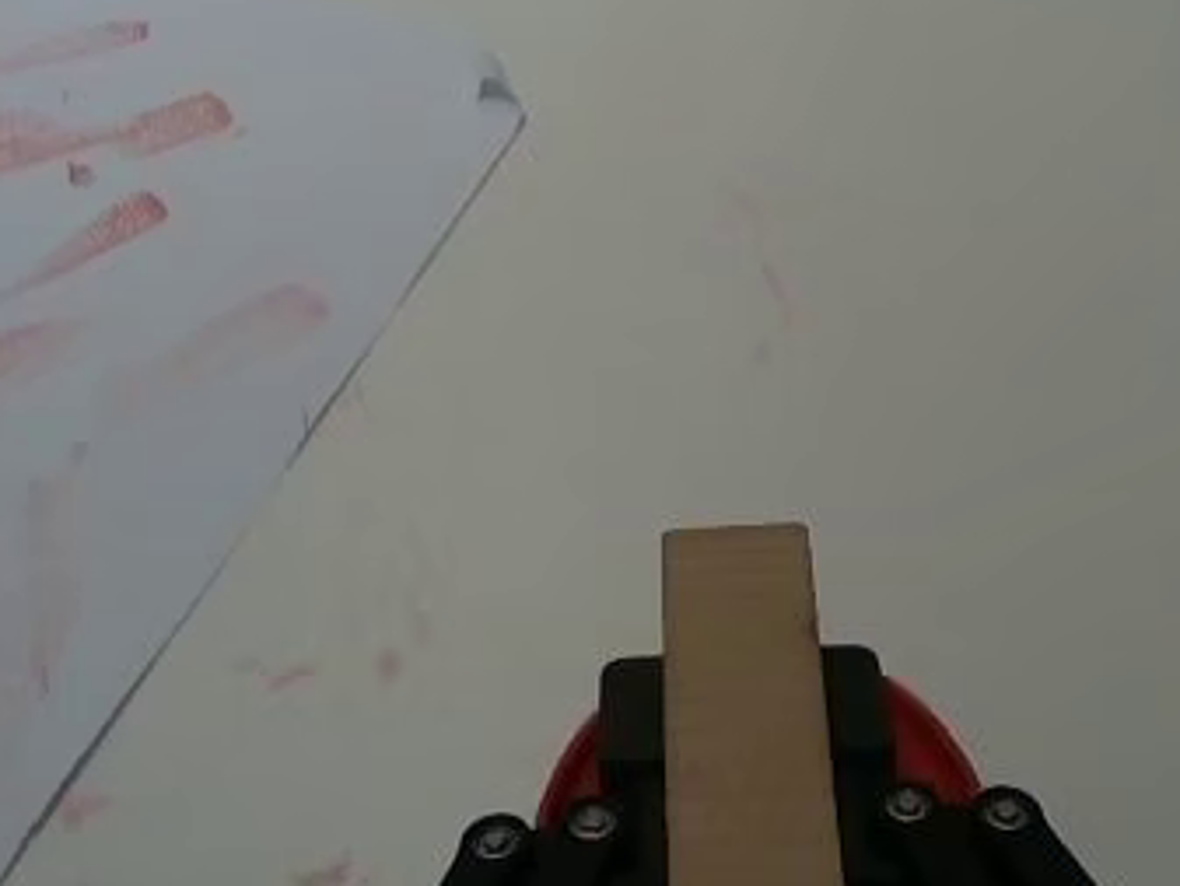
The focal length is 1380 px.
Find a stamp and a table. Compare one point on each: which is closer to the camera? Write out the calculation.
Stamp: pixel (744, 709), depth ≈ 15.3 cm
Table: pixel (341, 884), depth ≈ 19.7 cm
Compare the depths: 15.3 < 19.7
Answer: stamp
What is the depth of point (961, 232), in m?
0.266
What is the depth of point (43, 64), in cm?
30.1
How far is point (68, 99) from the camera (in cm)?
29.4
